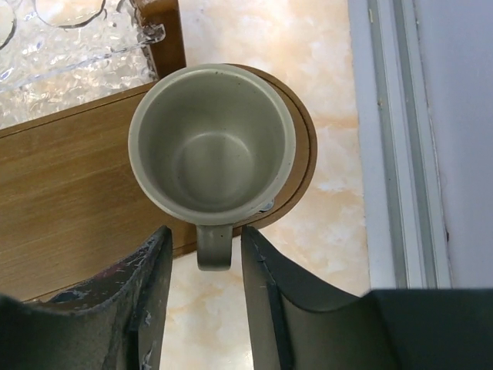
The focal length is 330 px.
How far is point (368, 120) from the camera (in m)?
0.23
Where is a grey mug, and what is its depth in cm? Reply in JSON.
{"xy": [213, 142], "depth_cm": 16.2}
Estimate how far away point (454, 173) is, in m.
0.24
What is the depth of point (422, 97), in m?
0.26
